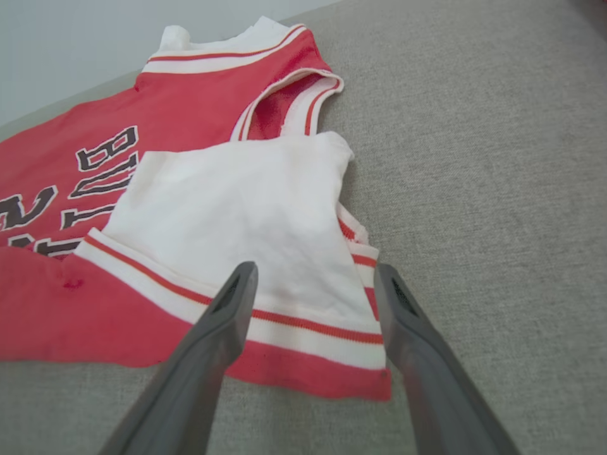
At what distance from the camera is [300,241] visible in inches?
4.83

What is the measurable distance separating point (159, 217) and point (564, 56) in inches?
9.25

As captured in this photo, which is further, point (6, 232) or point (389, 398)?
point (6, 232)

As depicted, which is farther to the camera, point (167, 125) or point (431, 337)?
point (167, 125)

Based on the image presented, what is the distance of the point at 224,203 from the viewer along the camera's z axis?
0.486ft

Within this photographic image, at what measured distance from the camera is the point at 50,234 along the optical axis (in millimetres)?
196

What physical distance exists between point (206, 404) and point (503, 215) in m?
0.127

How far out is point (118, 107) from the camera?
0.270m

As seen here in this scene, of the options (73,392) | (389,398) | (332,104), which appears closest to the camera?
(389,398)

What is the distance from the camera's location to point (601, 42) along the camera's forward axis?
0.167 m

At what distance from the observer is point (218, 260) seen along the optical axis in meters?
0.140

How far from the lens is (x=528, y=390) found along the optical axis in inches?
3.57

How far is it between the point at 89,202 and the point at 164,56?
143mm

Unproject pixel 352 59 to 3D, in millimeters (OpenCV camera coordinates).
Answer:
(34, -117, 224)

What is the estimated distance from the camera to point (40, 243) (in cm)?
19.3

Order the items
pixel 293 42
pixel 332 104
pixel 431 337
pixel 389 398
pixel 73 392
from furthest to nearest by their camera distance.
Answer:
pixel 293 42
pixel 332 104
pixel 73 392
pixel 389 398
pixel 431 337

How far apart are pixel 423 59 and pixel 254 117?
0.113 meters

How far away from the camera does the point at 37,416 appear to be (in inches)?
5.43

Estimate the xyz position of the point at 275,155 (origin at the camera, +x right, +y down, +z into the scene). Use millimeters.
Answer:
(-14, -35, 154)

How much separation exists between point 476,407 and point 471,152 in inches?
4.82

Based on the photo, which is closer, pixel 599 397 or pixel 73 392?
pixel 599 397

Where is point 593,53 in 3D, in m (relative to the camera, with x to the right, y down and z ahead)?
(0.158, -0.096, 0.163)

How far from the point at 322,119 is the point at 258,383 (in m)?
0.149
